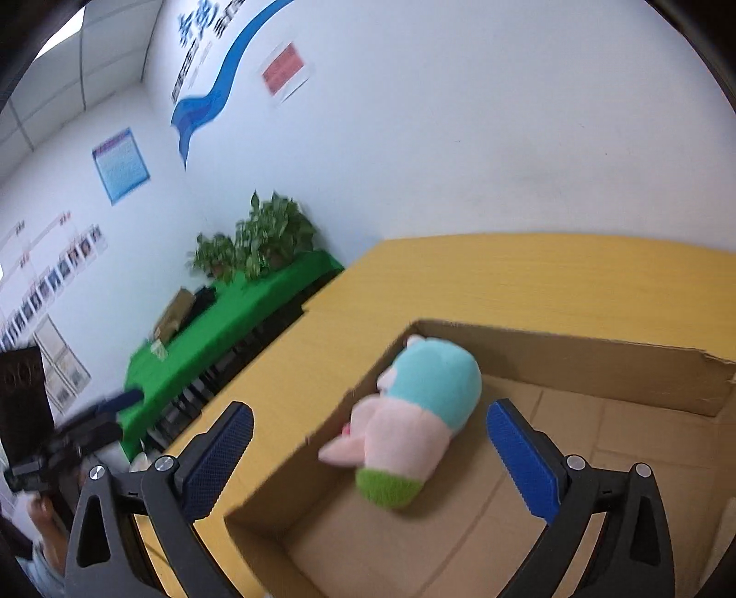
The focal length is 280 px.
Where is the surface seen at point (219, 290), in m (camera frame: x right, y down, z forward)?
(-0.912, -0.177, 1.539)

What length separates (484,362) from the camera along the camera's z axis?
32.0 centimetres

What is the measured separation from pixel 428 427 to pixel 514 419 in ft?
0.454

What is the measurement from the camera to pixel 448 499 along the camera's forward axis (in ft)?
0.748

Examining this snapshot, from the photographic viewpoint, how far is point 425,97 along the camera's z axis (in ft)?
1.694

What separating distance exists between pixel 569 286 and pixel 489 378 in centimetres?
23.7

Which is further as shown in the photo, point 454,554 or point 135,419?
point 135,419

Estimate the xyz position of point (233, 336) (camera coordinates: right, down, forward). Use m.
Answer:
(-0.506, 0.063, 0.966)

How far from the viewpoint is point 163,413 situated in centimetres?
79.2

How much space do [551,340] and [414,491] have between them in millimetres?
197

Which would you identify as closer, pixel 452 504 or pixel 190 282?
pixel 452 504

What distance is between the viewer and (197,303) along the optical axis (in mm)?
1299

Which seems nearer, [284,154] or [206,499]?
[206,499]

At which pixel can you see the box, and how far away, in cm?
[598, 364], 21.5 cm

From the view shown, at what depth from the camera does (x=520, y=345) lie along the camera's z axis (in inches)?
10.83

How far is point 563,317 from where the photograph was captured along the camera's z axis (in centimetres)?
34.7

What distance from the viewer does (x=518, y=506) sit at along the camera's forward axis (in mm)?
191

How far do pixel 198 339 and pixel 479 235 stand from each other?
1.052 metres
